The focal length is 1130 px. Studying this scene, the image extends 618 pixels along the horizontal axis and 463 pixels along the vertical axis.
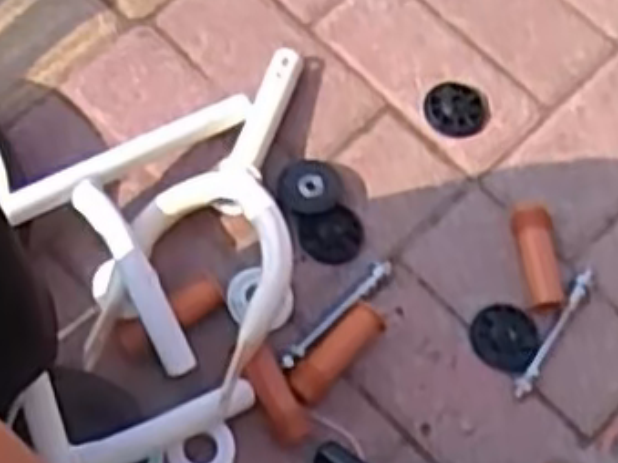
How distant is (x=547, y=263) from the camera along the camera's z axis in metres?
0.897

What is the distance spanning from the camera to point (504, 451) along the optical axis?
869mm

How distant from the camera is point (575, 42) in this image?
0.998m

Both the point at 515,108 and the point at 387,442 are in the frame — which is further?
the point at 515,108

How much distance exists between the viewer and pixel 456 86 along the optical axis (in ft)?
3.154

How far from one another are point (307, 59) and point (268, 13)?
53 mm

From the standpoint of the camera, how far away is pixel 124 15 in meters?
0.941

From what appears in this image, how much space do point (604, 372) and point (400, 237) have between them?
18.4cm

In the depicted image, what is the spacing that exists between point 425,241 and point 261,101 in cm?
17.1

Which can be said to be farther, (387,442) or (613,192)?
(613,192)

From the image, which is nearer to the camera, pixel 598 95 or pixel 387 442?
pixel 387 442

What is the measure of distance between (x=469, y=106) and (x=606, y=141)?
117 millimetres

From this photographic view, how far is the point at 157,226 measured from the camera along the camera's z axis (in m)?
0.855

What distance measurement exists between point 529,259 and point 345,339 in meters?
0.161

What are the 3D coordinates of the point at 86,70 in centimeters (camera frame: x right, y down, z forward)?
(-18.2, -13.2, 91.4)

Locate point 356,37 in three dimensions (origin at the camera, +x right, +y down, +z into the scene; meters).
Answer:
(0.040, -0.165, 0.966)

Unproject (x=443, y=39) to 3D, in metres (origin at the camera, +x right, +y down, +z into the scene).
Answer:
(0.116, -0.166, 0.983)

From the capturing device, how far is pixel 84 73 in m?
0.914

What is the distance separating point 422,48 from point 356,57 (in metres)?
0.059

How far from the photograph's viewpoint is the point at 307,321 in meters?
0.868

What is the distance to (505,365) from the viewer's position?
88.5 centimetres
